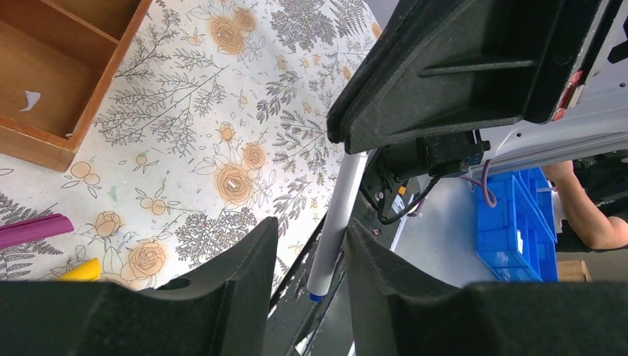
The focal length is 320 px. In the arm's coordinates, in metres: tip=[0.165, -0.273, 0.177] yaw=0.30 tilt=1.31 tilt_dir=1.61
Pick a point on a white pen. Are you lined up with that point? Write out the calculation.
White pen: at (337, 223)
Going straight down, the gripper lands at: (171, 252)
Offset right in the picture ≈ -0.004 m
Offset up in the picture ≈ -0.004 m
Picture right, in the arm's axes = (cos(yaw), sin(yaw)) = (cos(0.30), sin(0.30)) = (0.955, 0.296)
Picture up, in the arm's axes = (-sin(yaw), cos(yaw)) = (-0.296, 0.955)
Move = offset right * picture right + offset up * picture up = -0.004 * (0.955, 0.296) + (-0.004) * (-0.296, 0.955) = (-0.003, -0.005) m
Target = tip + move = (0.165, -0.273) + (-0.003, -0.005) = (0.162, -0.278) m
Distance to move = sqrt((-0.003)^2 + (-0.005)^2) = 0.006 m
Lined up (within 0.02 m)? 0.006 < 0.02, so yes
